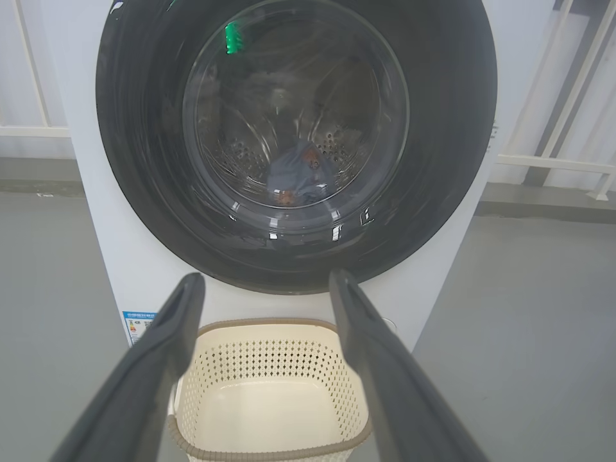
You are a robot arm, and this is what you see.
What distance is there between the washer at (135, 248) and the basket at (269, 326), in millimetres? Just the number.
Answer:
258
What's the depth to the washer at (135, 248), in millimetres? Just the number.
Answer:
464
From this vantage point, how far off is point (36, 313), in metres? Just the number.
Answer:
0.627
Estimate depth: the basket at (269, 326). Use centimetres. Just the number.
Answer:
55.1
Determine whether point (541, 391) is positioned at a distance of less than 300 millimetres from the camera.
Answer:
no
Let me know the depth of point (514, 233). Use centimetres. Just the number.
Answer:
125.1
